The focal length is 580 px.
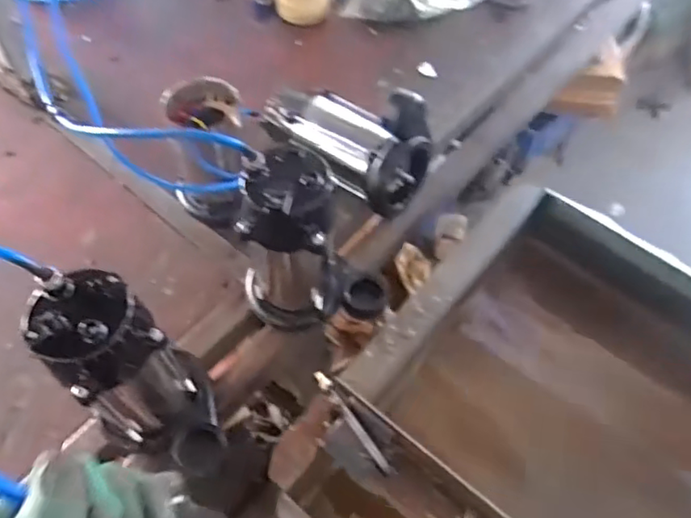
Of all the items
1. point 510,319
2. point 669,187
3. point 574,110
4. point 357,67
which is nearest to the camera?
point 510,319

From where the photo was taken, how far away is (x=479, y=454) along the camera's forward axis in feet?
2.60

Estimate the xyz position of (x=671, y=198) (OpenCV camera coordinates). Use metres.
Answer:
(1.109, -0.205, 1.961)

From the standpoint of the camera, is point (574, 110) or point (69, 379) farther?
point (574, 110)

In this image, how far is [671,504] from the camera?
708 millimetres

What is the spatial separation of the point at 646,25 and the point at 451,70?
1237 millimetres

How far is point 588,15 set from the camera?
1.03 m

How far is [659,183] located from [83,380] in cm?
200.9

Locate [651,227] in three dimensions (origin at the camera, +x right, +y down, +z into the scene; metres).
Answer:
(1.068, -0.109, 2.013)

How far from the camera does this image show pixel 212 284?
0.74 metres

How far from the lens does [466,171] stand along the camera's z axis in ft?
2.75

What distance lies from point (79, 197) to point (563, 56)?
816 millimetres

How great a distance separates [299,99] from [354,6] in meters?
0.31

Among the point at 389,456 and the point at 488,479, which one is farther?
the point at 488,479

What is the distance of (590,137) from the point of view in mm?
2054

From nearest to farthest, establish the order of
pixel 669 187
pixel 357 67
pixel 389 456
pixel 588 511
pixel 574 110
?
pixel 389 456 → pixel 588 511 → pixel 357 67 → pixel 574 110 → pixel 669 187

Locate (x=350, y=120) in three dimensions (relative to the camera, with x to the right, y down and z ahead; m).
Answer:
(0.007, -0.191, 0.794)

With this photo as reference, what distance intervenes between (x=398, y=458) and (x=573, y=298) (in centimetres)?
48.5

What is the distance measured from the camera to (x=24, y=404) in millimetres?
660

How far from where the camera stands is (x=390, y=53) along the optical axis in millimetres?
981

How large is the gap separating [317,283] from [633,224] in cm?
172.5

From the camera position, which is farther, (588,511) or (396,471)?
(588,511)

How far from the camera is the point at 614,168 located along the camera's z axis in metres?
2.04
